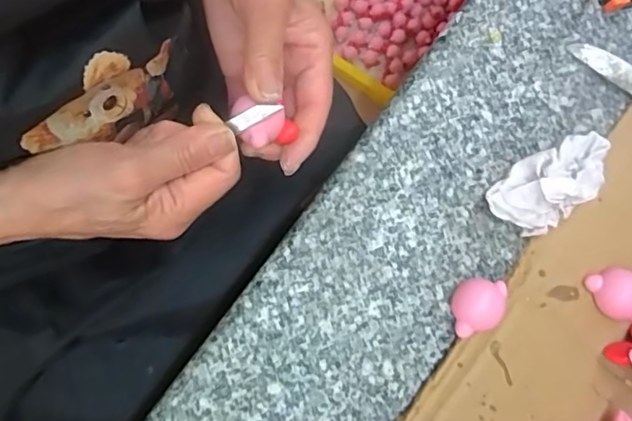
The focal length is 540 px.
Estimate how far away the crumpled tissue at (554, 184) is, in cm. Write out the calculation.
Edges: (500, 220), (608, 140)
Physical size ≈ 7.9 cm
Size in the image = √((608 − 500)² + (220 − 140)²) = 134 px
Distance from the camera = focal length × physical size / size in the image = 540 × 7.9 / 134 = 31.8 cm
